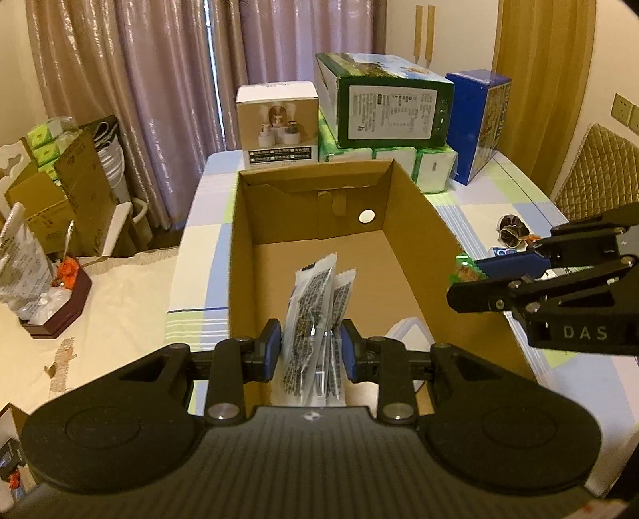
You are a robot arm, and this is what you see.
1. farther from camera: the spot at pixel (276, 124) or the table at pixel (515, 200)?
the table
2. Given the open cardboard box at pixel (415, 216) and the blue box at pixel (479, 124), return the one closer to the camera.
the open cardboard box
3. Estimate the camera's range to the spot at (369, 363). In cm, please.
9.8 centimeters
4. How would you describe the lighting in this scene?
The scene is brightly and fairly evenly lit.
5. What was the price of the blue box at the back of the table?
The photo cannot show its price.
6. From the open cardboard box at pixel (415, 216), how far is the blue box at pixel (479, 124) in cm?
31.8 centimeters
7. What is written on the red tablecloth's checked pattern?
The tablecloth is not red; it is mainly pale blue, white and green.
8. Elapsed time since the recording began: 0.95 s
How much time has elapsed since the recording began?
0.95 s
